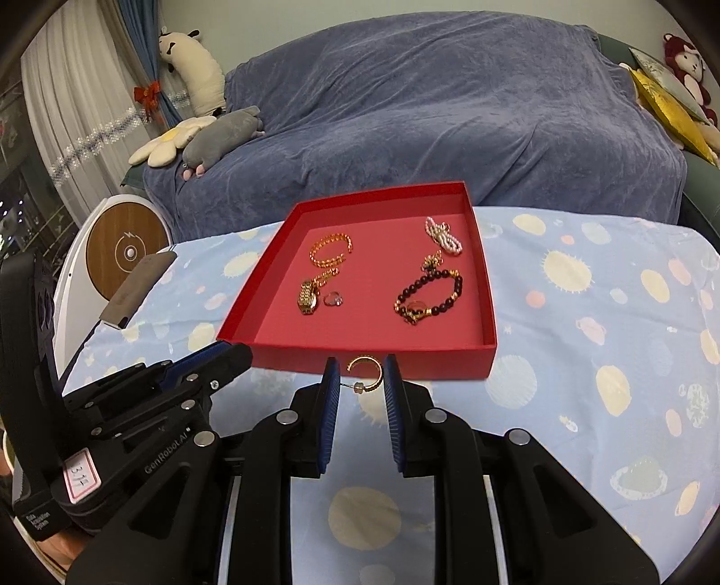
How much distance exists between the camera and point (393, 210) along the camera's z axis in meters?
0.364

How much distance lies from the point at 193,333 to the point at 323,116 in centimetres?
104.5

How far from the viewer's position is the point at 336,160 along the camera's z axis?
0.757 m

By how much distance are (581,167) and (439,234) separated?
25.48 inches

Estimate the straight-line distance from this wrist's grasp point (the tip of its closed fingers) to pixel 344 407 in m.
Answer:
0.102

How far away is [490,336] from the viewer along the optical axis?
180 millimetres

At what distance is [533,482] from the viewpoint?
4.7cm

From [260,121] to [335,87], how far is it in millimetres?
438

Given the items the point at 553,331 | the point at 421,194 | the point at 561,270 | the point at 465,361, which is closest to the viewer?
the point at 465,361

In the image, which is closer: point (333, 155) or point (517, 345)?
point (517, 345)

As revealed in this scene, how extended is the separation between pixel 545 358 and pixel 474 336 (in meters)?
0.068

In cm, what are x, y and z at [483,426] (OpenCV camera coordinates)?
(9.1, 9.9, 17.3)

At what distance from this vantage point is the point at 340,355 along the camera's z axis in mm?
200

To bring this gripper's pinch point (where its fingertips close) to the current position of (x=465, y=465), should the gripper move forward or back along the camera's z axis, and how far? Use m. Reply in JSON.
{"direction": "back", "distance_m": 0.073}

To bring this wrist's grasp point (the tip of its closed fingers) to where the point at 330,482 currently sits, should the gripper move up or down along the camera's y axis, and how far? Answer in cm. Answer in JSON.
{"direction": "down", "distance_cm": 10.5}

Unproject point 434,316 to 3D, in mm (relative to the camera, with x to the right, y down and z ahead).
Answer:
(69, 22, 249)

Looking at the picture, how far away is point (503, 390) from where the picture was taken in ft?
0.614

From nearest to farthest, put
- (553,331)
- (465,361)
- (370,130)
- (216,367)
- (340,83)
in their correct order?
(216,367), (465,361), (553,331), (370,130), (340,83)

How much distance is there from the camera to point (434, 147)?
66.3 cm

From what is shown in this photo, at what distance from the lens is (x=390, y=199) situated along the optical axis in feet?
1.160

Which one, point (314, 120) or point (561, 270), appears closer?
point (561, 270)

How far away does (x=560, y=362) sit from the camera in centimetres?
18.3

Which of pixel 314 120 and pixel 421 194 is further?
pixel 314 120

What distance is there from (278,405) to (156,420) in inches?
6.02

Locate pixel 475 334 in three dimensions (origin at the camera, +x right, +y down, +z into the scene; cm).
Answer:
(9.9, 3.6, 22.3)

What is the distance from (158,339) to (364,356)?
13.14 inches

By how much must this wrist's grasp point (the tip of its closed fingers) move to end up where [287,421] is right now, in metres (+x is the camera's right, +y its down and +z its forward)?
(-0.023, 0.003, -0.053)
